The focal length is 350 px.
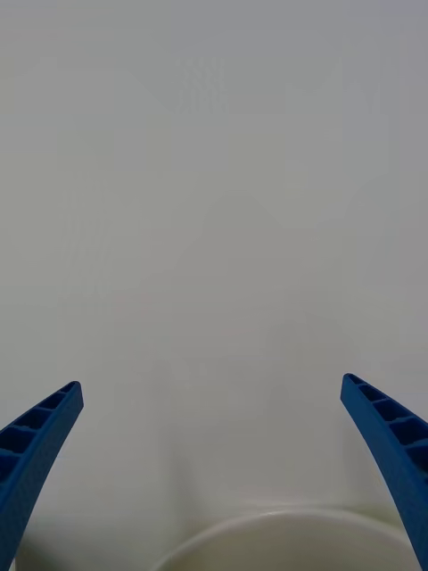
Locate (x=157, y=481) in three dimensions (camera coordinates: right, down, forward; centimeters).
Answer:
(-4.0, 14.0, 25.0)

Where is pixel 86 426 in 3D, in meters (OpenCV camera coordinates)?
(-0.093, 0.104, 0.258)

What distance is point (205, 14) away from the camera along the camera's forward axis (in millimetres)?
287

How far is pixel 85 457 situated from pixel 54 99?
291 millimetres

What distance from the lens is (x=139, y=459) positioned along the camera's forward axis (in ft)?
0.826

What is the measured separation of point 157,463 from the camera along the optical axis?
0.250 meters

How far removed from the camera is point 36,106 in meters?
0.297

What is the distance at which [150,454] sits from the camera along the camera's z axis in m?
0.251

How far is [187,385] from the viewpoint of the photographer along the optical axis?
0.251m

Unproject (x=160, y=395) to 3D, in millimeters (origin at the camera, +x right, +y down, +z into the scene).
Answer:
(-38, 79, 253)

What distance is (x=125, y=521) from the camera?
0.250 metres

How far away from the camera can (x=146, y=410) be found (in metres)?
0.253

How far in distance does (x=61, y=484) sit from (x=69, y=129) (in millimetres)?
280

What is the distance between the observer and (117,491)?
0.252 meters
